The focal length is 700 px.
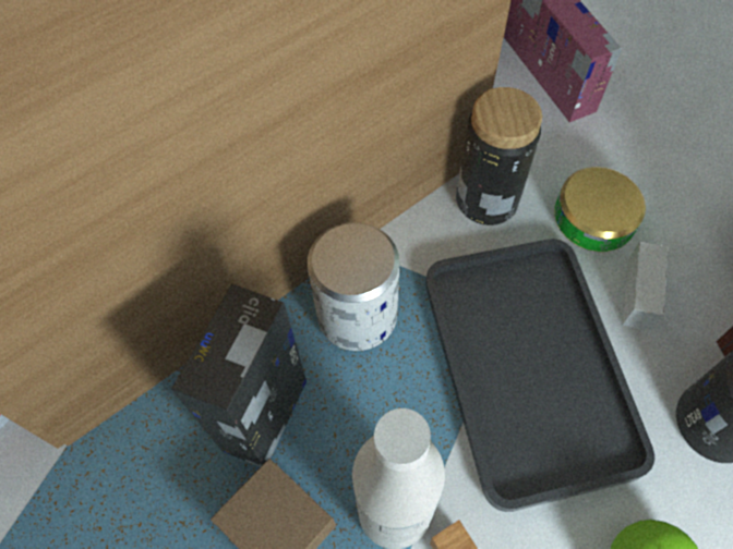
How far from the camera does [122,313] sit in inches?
20.47

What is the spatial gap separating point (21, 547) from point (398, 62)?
1.569 feet

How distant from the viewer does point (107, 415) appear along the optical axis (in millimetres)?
613

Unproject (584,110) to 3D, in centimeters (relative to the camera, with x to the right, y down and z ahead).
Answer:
(24.0, -18.1, 75.5)

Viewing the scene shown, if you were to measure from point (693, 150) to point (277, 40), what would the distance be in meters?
0.521

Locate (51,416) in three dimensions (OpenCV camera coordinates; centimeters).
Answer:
(-24.2, 11.0, 55.8)

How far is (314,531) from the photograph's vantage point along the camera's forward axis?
53.3cm

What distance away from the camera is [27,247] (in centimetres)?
41.4

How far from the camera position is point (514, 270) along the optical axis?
2.212 ft

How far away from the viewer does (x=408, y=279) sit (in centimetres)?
67.5

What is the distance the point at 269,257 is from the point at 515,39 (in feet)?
1.361

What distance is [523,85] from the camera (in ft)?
2.594

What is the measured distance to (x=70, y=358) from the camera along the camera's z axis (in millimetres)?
519

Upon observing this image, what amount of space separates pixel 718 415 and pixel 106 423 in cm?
50.5

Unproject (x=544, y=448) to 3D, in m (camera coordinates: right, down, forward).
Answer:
(0.154, 0.150, 0.592)

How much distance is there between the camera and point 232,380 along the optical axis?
458mm

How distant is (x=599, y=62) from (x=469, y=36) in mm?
204
